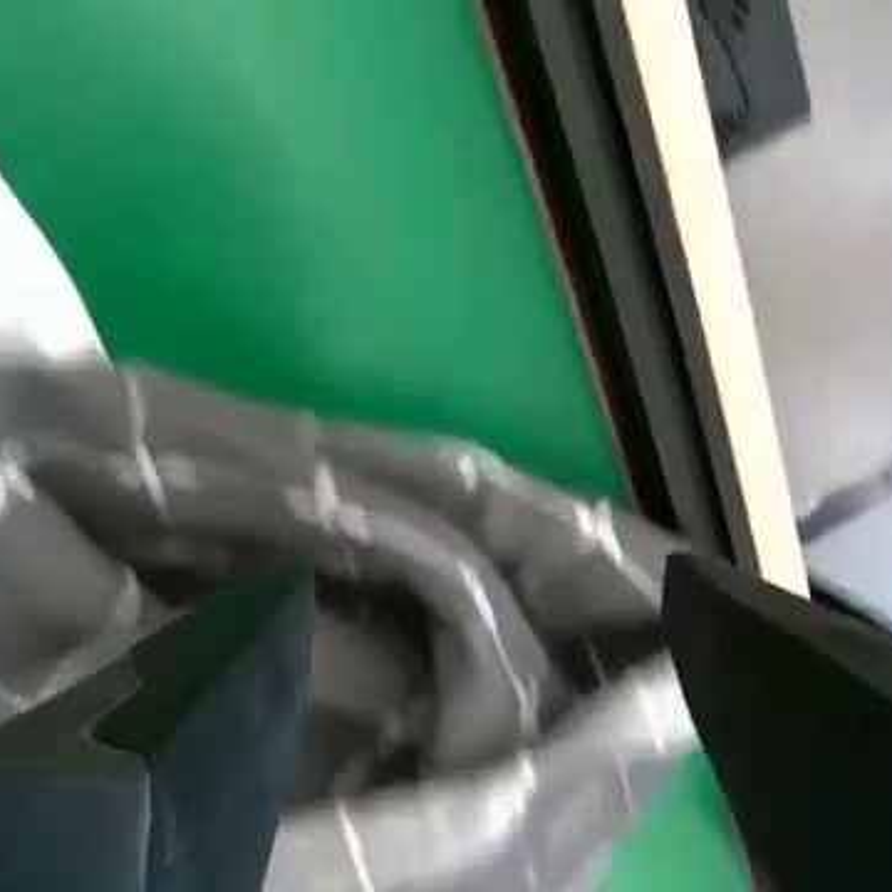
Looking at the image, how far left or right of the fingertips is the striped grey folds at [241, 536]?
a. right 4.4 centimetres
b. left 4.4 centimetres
b
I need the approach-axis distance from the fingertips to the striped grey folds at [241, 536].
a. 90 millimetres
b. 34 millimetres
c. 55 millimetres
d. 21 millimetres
b
